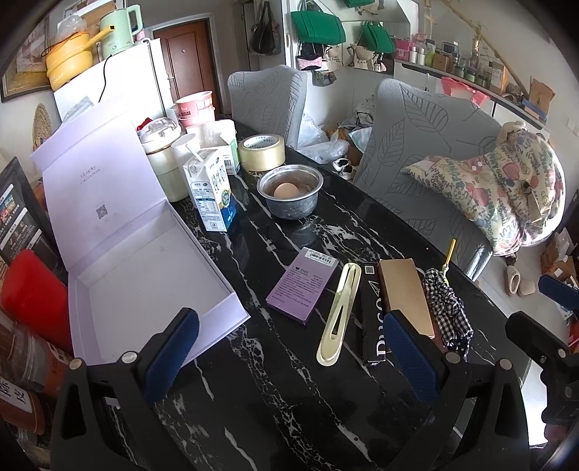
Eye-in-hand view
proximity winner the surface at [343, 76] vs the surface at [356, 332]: surface at [356, 332]
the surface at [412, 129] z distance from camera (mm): 401
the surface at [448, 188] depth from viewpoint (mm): 308
